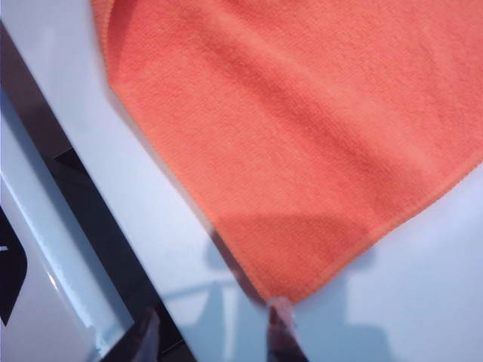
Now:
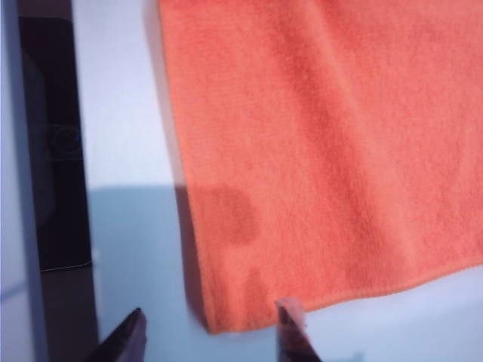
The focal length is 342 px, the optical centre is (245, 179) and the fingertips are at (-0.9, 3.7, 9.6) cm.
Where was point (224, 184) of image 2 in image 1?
[228, 188]
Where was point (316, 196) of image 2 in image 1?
[310, 159]
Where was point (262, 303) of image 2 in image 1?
[306, 268]
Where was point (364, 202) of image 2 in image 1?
[352, 142]
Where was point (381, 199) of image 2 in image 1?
[367, 131]
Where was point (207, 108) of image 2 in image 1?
[185, 139]
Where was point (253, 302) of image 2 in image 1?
[297, 270]
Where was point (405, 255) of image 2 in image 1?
[419, 167]
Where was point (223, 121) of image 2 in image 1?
[202, 141]
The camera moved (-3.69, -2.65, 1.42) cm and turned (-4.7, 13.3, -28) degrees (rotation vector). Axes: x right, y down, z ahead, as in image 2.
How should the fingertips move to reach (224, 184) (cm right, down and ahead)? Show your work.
Same point in image 1: (228, 188)
Lens distortion: small
With the camera's turn undone = (228, 188) rotated by (4.7, -13.3, 28) degrees = (154, 132)
Shift in x = 154 - 224 = -70 px
Pixels from centre = 154 - 245 = -91 px
Depth = (focal length * move right - pixels from centre * move ahead) / shift = (342 * (-3.69) - (-91) * 1.42) / (-70) = (-1261.98 - (-129.22)) / (-70) = -1132.76 / (-70) = 16.2 cm
Right of the camera = (x - centre x) * depth / focal length = (224 - 245) * 16.2 / 342 = -1.0 cm
Down from the camera = (y - centre y) * depth / focal length = (184 - 179) * 16.2 / 342 = 0.2 cm
From the fingertips = (right, down, depth) - fingertips = (-1.0, 0.2, 16.2) - (-0.9, 3.7, 9.6) = (-0.1, -3.5, 6.6) cm
Is that point where the fingertips would close? no
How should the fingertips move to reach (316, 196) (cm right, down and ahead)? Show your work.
Same point in image 1: (310, 159)
Lens distortion: small
With the camera's turn undone = (310, 159) rotated by (4.7, -13.3, 28) degrees = (241, 146)
Shift in x = 241 - 316 = -75 px
Pixels from centre = 241 - 245 = -4 px
Depth = (focal length * move right - pixels from centre * move ahead) / shift = (342 * (-3.69) - (-4) * 1.42) / (-75) = (-1261.98 - (-5.68)) / (-75) = -1256.3 / (-75) = 16.8 cm
Right of the camera = (x - centre x) * depth / focal length = (316 - 245) * 16.8 / 342 = 3.5 cm
Down from the camera = (y - centre y) * depth / focal length = (196 - 179) * 16.8 / 342 = 0.8 cm
From the fingertips = (right, down, depth) - fingertips = (3.5, 0.8, 16.8) - (-0.9, 3.7, 9.6) = (4.4, -2.9, 7.2) cm
Is that point where the fingertips would close? no
